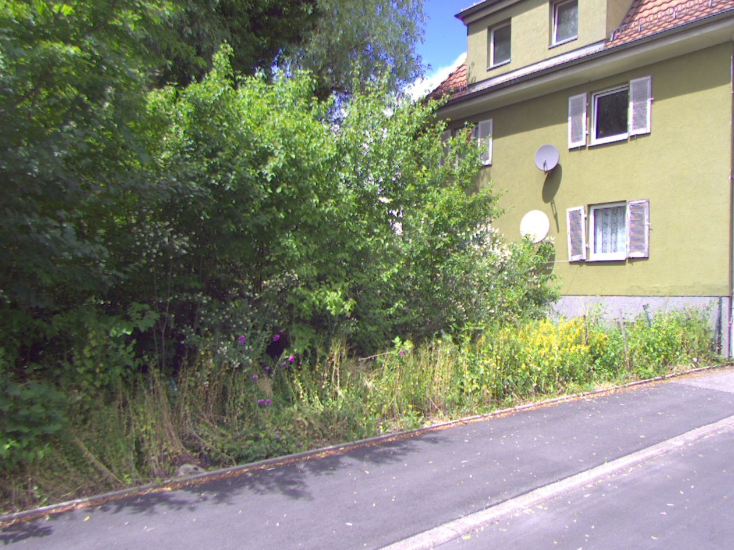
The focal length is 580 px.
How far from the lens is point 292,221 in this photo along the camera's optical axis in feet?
21.9

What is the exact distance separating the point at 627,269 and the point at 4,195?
12632 millimetres

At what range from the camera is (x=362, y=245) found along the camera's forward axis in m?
7.57

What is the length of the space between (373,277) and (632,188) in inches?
334

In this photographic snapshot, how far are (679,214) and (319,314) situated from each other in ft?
31.3

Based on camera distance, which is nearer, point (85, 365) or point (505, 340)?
point (85, 365)

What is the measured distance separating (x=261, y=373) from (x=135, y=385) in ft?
4.92

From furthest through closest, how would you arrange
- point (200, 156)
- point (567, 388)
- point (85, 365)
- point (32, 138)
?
point (567, 388), point (200, 156), point (85, 365), point (32, 138)

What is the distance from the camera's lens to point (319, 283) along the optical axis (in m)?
6.72

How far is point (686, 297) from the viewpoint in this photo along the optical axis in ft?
41.1

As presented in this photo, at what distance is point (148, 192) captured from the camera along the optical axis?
17.9 feet

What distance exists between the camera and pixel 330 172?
650cm

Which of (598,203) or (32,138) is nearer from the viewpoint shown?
(32,138)

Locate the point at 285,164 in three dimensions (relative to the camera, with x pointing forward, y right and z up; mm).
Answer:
(6180, -875, 1134)

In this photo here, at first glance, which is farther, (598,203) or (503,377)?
(598,203)

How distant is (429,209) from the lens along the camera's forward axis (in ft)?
29.1

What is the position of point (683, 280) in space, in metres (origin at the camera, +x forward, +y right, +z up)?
(12.65, 6.87, -0.12)

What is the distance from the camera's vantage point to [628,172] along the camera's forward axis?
1365 centimetres

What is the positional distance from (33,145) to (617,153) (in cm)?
1293

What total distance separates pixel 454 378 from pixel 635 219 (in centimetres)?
861

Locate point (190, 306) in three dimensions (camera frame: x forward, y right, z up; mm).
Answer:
(7072, -2182, -380)

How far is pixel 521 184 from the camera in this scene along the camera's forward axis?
15.9m

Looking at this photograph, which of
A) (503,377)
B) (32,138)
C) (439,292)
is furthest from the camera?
(439,292)
